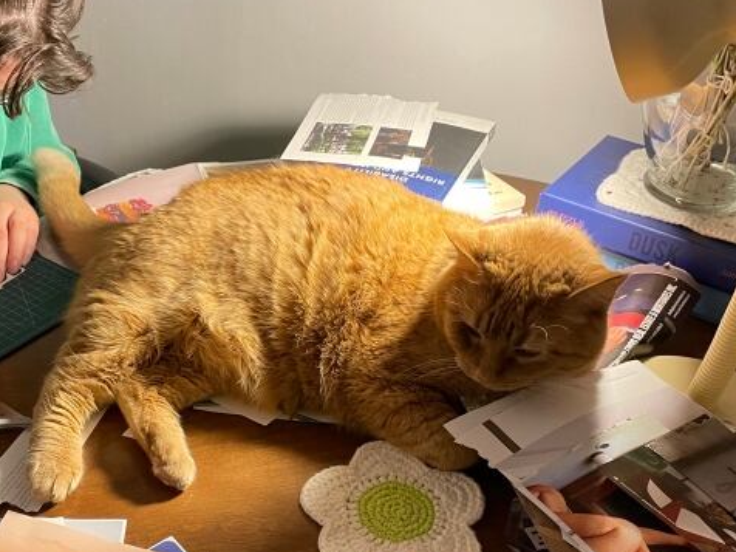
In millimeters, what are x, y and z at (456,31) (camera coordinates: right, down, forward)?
(146, -409, 1498)

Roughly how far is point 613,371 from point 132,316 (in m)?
0.56

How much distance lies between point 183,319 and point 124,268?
103 mm

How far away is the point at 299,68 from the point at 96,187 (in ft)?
1.44

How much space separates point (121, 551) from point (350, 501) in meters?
0.24

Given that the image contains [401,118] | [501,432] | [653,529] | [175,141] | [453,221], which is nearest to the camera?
[653,529]

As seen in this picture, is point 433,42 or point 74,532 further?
point 433,42

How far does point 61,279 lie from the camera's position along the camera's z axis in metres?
1.17

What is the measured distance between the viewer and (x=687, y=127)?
1.18 metres

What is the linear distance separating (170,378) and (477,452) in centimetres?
36

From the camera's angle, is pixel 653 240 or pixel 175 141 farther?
pixel 175 141

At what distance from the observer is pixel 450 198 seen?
131 cm

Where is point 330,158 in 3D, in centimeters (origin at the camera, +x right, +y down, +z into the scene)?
(-6, -18, 136)

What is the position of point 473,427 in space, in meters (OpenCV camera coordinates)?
(0.11, 0.16, 0.93)

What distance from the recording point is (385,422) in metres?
0.98

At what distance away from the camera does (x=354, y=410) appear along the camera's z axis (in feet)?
3.30

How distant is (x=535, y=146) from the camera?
1.59m

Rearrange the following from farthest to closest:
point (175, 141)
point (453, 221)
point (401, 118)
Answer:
point (175, 141) > point (401, 118) > point (453, 221)

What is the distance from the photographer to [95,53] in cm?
173

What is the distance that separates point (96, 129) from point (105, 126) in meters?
0.03

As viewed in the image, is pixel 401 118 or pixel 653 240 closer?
pixel 653 240

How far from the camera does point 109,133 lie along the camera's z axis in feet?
6.00

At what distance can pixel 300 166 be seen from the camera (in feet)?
3.99
